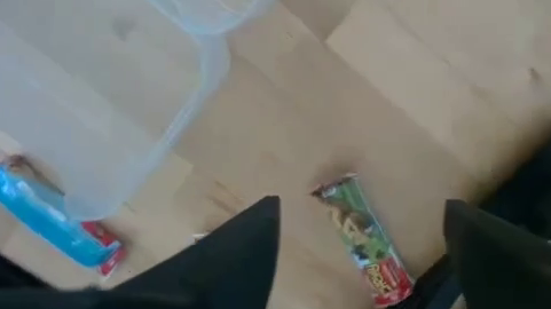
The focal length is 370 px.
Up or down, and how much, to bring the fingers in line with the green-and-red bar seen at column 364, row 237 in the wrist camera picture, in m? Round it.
Down: 0.12 m
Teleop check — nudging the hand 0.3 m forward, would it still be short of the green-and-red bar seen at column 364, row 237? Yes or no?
No
